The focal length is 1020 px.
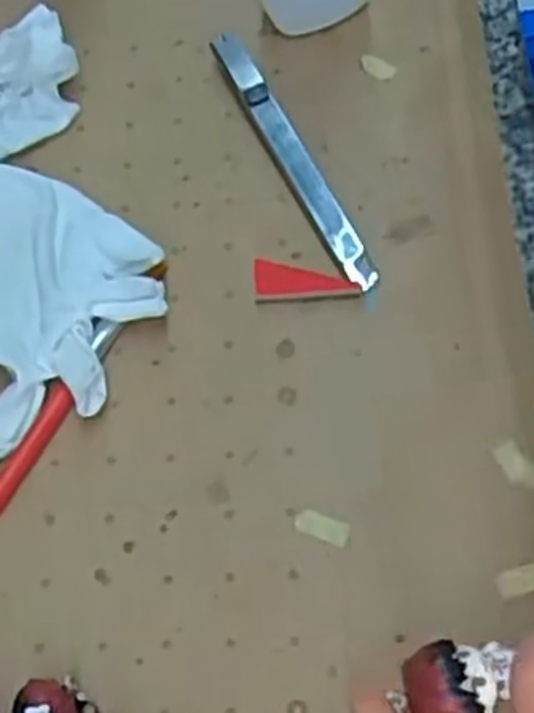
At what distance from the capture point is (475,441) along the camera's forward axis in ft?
1.103

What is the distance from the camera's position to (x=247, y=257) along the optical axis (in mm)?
369

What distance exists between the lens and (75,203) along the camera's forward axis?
382 mm

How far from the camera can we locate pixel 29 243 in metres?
0.372

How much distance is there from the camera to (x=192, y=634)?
1.041ft

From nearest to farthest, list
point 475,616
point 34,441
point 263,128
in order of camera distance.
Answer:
point 475,616 → point 34,441 → point 263,128

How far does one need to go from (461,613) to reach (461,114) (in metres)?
0.191

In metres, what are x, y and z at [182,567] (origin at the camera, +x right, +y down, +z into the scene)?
(-0.027, 0.067, 0.326)

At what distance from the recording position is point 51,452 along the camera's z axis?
0.345 m

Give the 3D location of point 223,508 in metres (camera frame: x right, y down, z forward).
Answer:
(-0.014, 0.049, 0.333)

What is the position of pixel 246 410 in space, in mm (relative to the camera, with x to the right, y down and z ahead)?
(-7, 18, 347)

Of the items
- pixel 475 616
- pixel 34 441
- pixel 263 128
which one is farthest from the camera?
pixel 263 128

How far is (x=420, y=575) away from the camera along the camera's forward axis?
1.044ft

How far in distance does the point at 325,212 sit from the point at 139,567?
0.140 metres

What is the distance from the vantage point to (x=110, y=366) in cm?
35.7

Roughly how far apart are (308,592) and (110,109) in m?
0.210

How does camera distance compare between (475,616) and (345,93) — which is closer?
(475,616)

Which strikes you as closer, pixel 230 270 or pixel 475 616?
pixel 475 616

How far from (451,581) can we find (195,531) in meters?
0.082

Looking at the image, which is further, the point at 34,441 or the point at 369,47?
the point at 369,47

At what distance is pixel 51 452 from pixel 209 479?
0.055m

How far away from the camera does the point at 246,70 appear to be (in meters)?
0.396

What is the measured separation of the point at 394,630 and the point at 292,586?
1.33 inches
